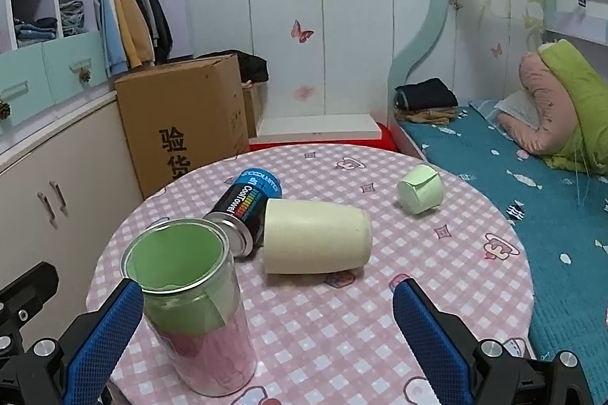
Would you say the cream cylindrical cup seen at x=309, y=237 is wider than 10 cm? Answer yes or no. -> No
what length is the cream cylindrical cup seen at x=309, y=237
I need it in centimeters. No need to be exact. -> Around 10 cm
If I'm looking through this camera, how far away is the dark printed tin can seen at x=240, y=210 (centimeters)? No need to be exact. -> Around 35 cm
